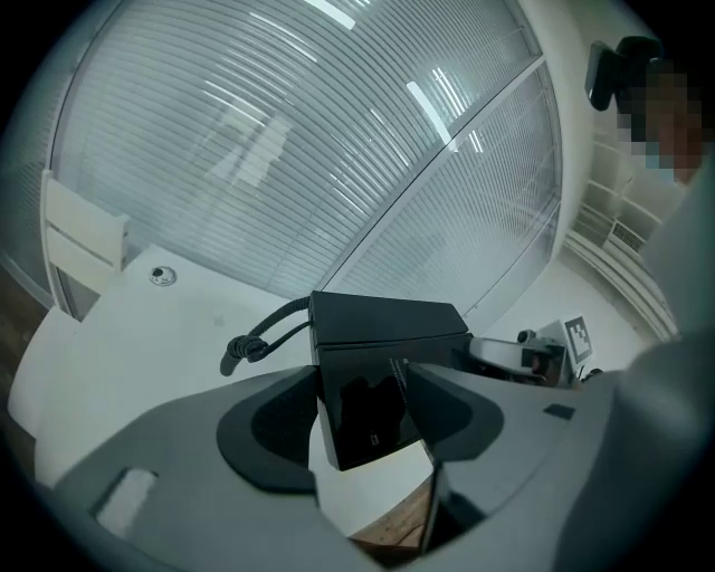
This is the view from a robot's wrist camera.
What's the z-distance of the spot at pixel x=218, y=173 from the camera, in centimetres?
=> ~28.1 cm.
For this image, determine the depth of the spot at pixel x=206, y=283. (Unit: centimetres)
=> ~33.6 cm.
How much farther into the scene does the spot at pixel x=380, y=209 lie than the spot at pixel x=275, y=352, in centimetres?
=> ~12.1 cm.
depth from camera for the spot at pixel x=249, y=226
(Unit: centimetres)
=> ~38.7 cm.
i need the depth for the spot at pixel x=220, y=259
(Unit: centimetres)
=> ~40.3 cm.
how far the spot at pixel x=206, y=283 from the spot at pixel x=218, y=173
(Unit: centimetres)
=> ~26.6 cm.
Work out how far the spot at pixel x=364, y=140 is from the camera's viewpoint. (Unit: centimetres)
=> ~34.7 cm.
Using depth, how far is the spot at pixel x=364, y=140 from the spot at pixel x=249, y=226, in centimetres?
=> ~37.0 cm.
